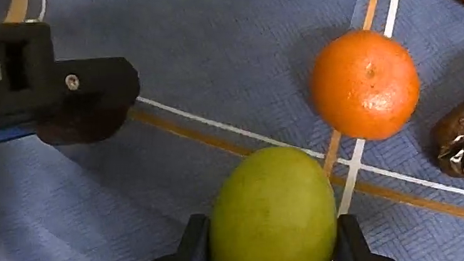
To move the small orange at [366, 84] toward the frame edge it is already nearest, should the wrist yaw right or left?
left
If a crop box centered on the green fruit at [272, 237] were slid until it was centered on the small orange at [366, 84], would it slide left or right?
right
